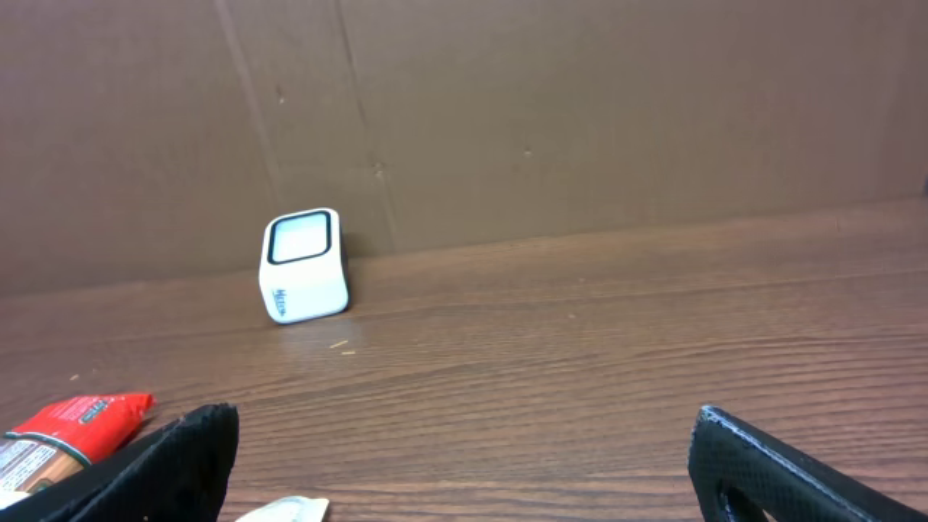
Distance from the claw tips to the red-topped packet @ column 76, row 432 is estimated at 401 millimeters.
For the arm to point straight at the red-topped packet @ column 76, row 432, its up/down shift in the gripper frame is 195 millimeters down.
